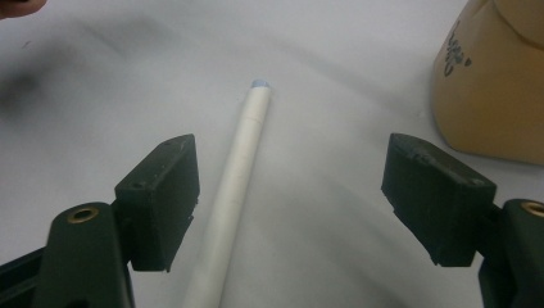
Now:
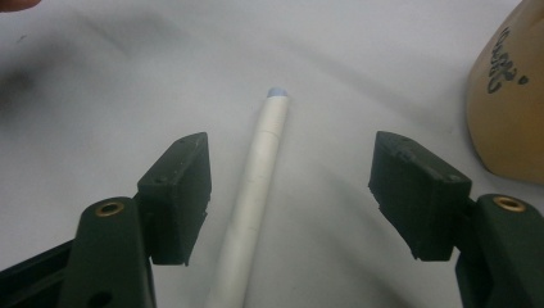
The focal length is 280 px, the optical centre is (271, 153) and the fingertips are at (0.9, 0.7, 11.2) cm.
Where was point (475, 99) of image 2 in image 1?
[436, 83]
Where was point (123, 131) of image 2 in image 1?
[121, 124]
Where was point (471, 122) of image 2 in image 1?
[435, 105]
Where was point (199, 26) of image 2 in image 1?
[189, 26]
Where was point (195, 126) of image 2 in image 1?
[185, 118]
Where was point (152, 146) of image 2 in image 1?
[146, 137]
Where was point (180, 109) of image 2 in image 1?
[172, 103]
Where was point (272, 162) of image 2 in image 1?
[254, 148]
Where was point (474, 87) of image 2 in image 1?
[436, 73]
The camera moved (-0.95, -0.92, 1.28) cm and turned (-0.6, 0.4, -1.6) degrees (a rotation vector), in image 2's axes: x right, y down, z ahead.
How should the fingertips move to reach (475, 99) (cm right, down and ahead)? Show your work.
In image 1: (436, 83)
Lens distortion: small
Corrected for the turn = (436, 83) rotated by (0.6, -0.4, 1.6) degrees = (436, 85)
Parallax in x = 436 - 475 = -39 px
Pixels from centre = 436 - 271 = 165 px
Depth = (focal length * move right - pixels from centre * move ahead) / parallax = (280 * (-0.95) - 165 * 1.28) / (-39) = (-266 - 211.2) / (-39) = -477.2 / (-39) = 12.2 cm
Right of the camera = (x - centre x) * depth / focal length = (475 - 271) * 12.2 / 280 = 8.9 cm
Down from the camera = (y - centre y) * depth / focal length = (99 - 153) * 12.2 / 280 = -2.4 cm
From the fingertips = (right, down, depth) - fingertips = (8.9, -2.4, 12.2) - (0.9, 0.7, 11.2) = (8.0, -3.1, 1.0) cm
Would the fingertips close on that exact spot? no
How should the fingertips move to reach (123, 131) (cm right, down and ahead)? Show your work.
In image 1: (121, 124)
Lens distortion: small
Corrected for the turn = (121, 124) rotated by (0.6, -0.4, 1.6) degrees = (119, 117)
Parallax in y = 117 - 131 = -14 px
Pixels from centre = 117 - 153 = -36 px
Depth = (focal length * move down - pixels from centre * move ahead) / parallax = (280 * (-0.92) - (-36) * 1.28) / (-14) = (-257.6 - (-46.08)) / (-14) = -211.52 / (-14) = 15.1 cm
Right of the camera = (x - centre x) * depth / focal length = (123 - 271) * 15.1 / 280 = -8.0 cm
Down from the camera = (y - centre y) * depth / focal length = (131 - 153) * 15.1 / 280 = -1.2 cm
From the fingertips = (right, down, depth) - fingertips = (-8.0, -1.2, 15.1) - (0.9, 0.7, 11.2) = (-8.9, -1.9, 3.9) cm
Would the fingertips close on that exact spot? no
